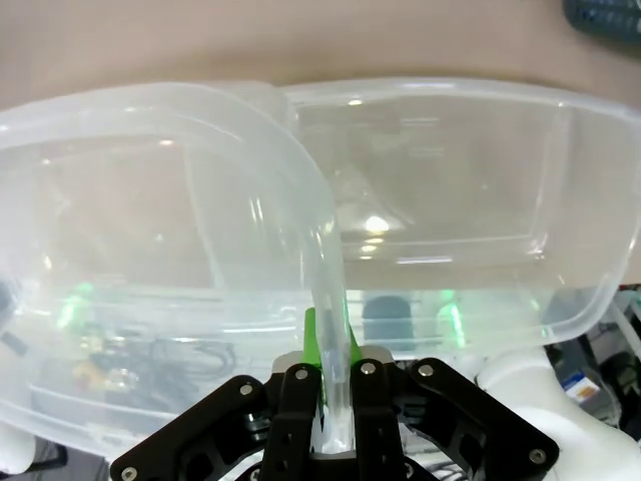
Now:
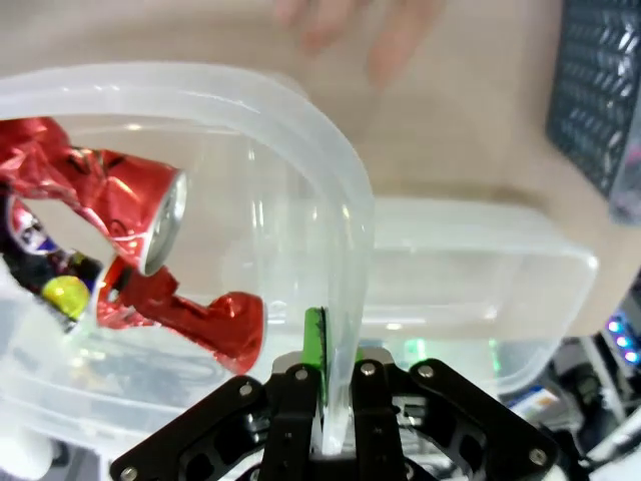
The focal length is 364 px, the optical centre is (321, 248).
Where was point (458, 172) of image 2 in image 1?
[476, 57]
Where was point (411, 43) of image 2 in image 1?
out of view
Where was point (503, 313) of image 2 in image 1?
[549, 248]
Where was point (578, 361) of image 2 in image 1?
[616, 350]
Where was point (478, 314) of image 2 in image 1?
[521, 249]
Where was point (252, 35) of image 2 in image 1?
out of view
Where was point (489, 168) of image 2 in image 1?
[511, 53]
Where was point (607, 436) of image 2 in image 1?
out of view
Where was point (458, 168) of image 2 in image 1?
[475, 52]
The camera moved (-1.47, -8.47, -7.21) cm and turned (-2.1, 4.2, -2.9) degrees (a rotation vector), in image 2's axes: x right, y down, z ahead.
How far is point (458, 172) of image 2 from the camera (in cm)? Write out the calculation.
In image 1: (476, 57)
Lens distortion: too large to triangulate
Depth by eye ~ 32.0 cm
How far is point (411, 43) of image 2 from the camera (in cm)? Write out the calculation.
In image 1: out of view, so can't triangulate
Depth by eye ~ 25.4 cm
